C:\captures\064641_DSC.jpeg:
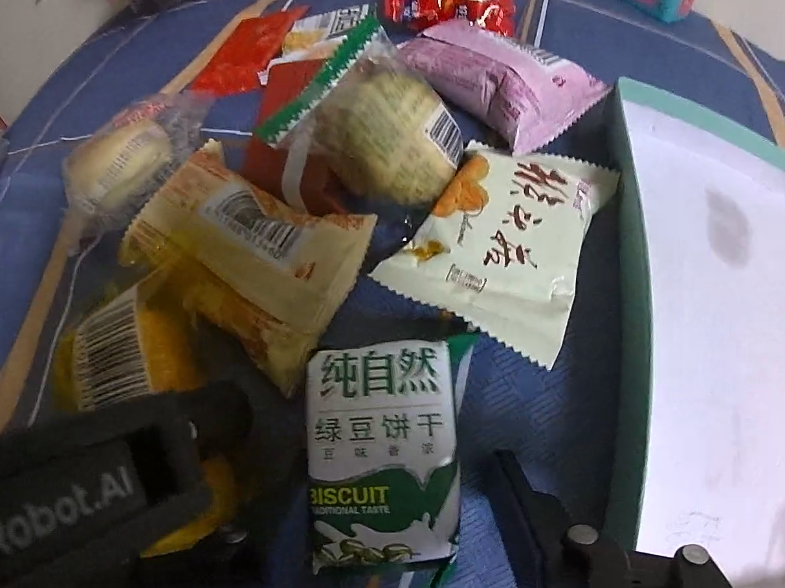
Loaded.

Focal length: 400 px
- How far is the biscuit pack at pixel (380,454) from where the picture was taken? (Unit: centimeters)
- 10.0 cm
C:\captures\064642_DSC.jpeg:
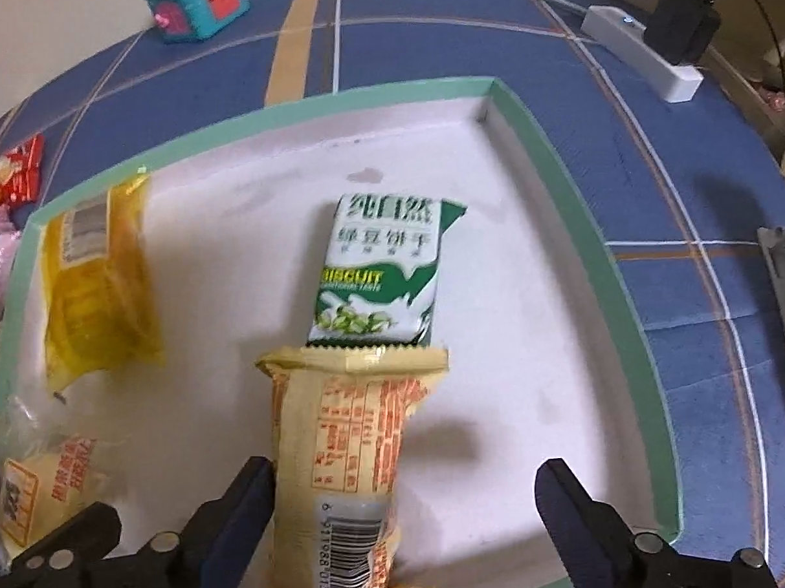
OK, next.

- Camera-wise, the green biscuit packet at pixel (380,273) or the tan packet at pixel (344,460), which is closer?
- the tan packet
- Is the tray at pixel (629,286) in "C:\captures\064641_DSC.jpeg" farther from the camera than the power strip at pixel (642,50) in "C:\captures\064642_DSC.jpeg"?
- no
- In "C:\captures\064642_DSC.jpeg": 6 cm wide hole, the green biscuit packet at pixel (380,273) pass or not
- yes
